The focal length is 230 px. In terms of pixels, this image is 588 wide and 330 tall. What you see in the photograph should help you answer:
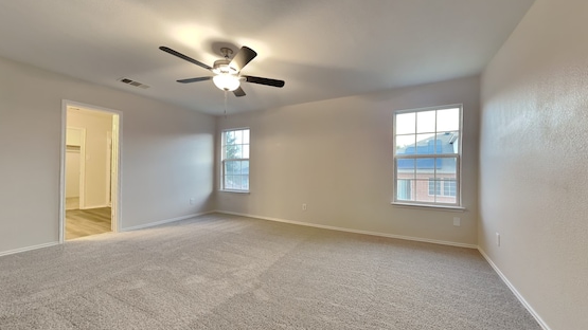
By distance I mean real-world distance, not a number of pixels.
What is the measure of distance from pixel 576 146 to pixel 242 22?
260 cm

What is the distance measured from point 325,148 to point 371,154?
34.4 inches

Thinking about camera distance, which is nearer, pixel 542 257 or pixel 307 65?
pixel 542 257

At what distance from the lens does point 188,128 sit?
5224 millimetres

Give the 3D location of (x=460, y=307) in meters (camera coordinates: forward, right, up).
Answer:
(1.78, 1.37, -1.17)

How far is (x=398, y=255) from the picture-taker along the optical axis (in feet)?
9.49

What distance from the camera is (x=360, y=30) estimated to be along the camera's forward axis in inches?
86.3

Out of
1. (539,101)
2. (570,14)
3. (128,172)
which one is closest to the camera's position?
(570,14)

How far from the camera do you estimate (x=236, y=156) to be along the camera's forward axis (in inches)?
223

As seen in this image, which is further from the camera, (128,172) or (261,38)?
(128,172)

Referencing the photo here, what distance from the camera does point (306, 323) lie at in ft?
5.35

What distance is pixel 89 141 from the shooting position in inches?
245

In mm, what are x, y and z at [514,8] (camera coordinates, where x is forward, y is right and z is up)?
(1868, 1836, 1297)

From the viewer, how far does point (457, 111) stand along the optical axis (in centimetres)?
336

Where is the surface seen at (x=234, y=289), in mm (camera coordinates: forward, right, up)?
(2101, -547, -1161)

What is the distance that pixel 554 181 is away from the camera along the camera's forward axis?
150 centimetres

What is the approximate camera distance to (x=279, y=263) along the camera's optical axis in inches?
105

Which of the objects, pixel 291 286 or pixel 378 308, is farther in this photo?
pixel 291 286

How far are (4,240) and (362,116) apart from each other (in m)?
5.27

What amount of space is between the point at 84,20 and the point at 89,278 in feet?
8.04

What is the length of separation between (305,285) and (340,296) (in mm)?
361

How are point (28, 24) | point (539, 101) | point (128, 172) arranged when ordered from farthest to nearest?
1. point (128, 172)
2. point (28, 24)
3. point (539, 101)

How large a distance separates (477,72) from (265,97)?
3.29m
